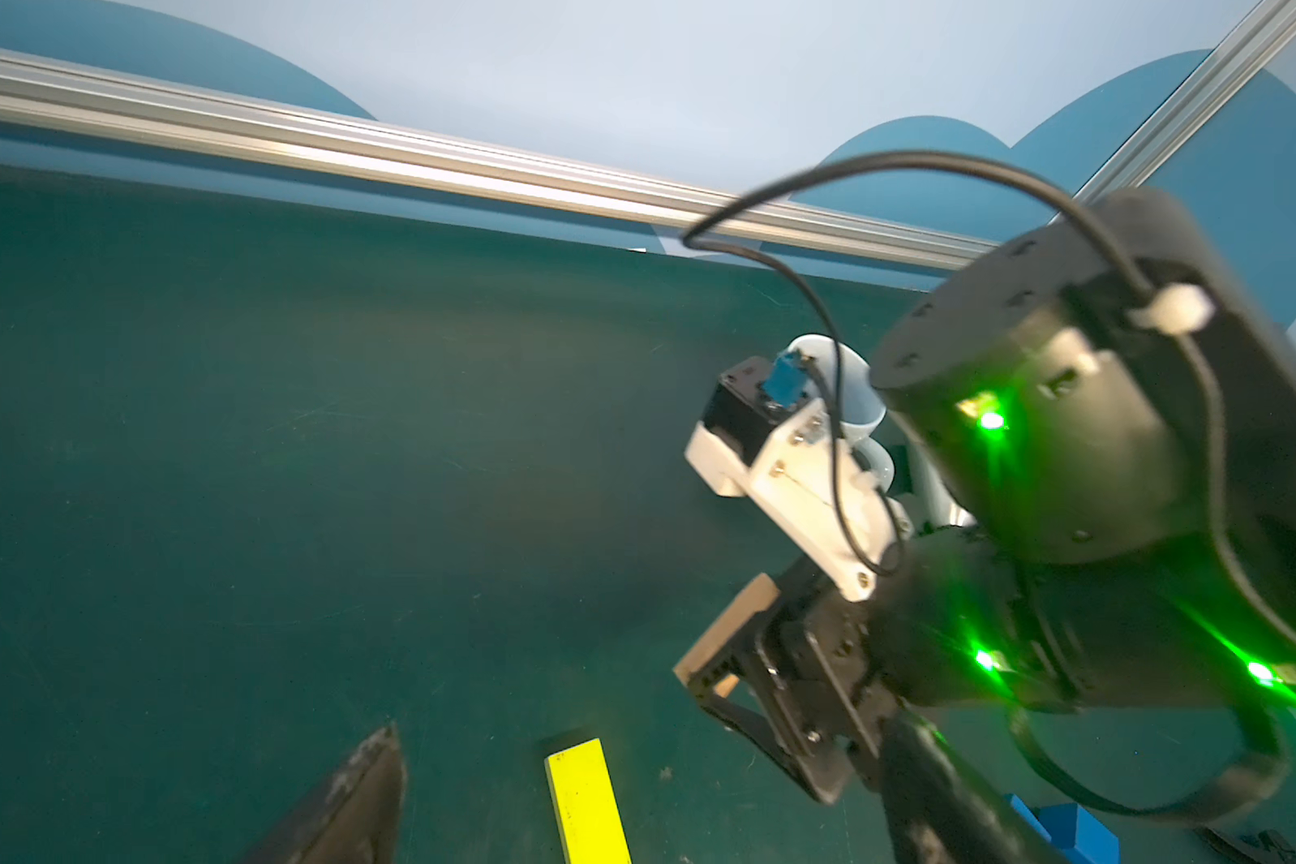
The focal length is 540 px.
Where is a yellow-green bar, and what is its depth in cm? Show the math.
Location: (577, 767)
Edge pixels: (556, 816), (614, 802)
Size in pixels = sqrt((614 - 556)^2 + (816 - 802)^2) = 60 px
Actual size ≈ 3.0 cm
Distance = focal length * actual size / size in pixels = 540 * 3.0 / 60 = 27.0 cm
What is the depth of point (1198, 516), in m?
0.10
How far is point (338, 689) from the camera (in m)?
0.29
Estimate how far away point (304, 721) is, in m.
0.28
